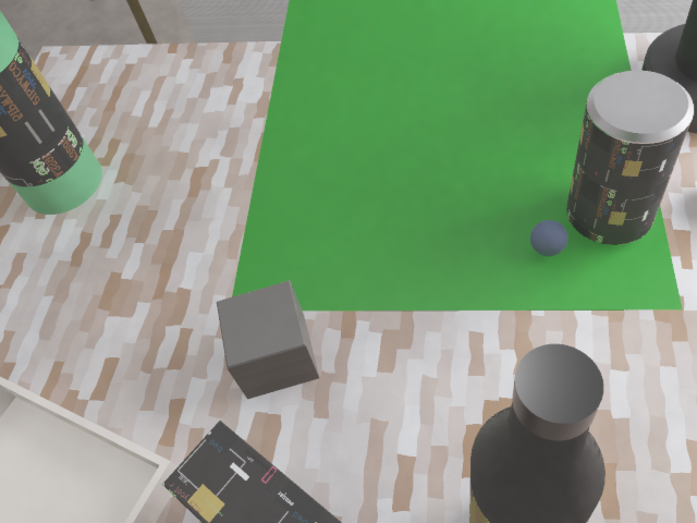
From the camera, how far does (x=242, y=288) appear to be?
564 mm

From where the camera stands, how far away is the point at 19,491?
491 mm

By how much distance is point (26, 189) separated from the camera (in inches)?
23.99

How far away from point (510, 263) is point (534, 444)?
0.295 metres

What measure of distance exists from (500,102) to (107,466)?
449 mm

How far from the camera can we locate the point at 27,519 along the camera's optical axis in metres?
0.479

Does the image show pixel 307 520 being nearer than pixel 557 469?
No

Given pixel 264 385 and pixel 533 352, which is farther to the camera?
pixel 264 385

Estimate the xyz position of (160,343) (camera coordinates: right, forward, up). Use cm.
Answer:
(-14.8, 54.6, -6.5)

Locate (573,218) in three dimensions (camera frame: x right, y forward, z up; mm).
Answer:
(175, 540, 33)

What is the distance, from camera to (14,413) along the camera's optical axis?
52.6cm

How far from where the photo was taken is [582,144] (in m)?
0.484

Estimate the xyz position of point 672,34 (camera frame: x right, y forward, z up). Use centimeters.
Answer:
(28.2, 60.6, 19.8)

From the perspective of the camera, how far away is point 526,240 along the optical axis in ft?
1.807

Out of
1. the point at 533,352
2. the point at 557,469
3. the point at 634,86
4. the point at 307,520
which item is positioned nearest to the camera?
the point at 533,352

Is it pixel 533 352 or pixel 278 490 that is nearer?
pixel 533 352

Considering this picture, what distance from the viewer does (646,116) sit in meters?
0.445

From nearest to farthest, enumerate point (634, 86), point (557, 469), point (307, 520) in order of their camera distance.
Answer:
point (557, 469)
point (307, 520)
point (634, 86)

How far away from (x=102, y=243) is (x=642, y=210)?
1.449 ft

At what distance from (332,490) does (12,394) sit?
260 millimetres

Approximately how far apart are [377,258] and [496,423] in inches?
10.49

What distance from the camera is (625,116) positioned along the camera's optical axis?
1.468ft

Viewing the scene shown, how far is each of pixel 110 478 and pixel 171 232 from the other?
0.215 meters
